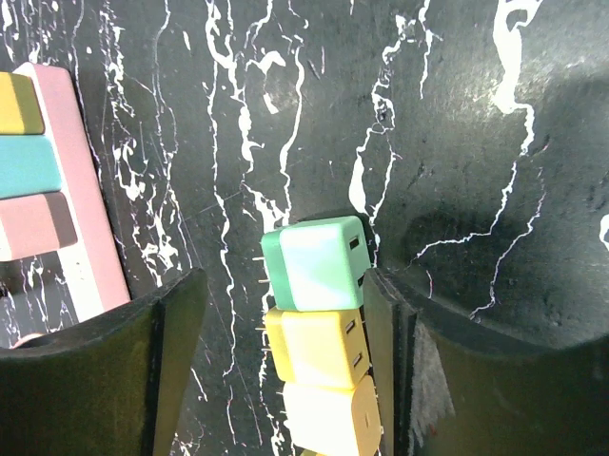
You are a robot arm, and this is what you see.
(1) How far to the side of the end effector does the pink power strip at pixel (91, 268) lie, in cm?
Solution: Something like 15.4 centimeters to the left.
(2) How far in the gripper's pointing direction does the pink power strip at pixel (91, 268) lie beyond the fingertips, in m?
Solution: Approximately 0.080 meters.
